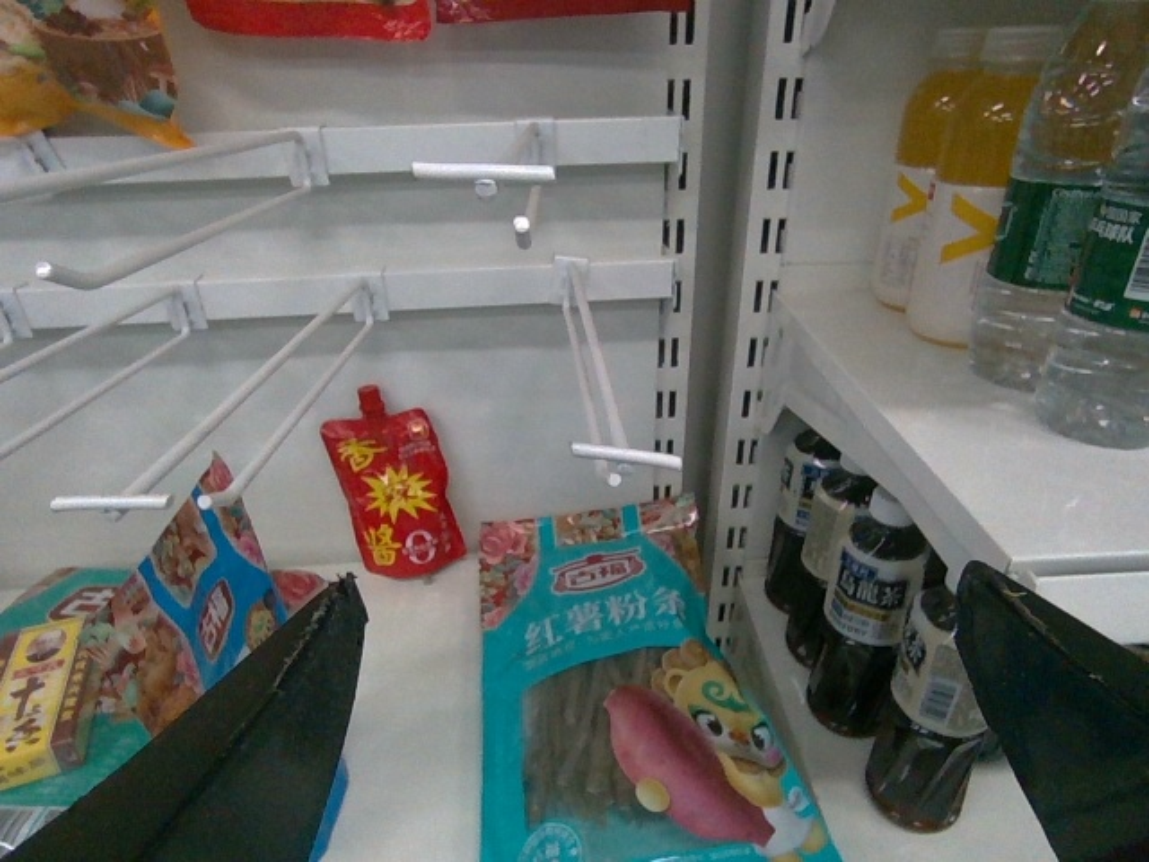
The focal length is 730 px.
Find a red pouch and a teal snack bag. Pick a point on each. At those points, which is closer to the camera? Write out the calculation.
Red pouch: at (392, 483), depth ≈ 61.6 cm
Teal snack bag: at (620, 719), depth ≈ 45.6 cm
Compare the depths: 45.6 < 61.6
Answer: teal snack bag
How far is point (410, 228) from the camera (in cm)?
51.9
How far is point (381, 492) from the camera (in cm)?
61.8
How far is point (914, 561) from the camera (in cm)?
47.8
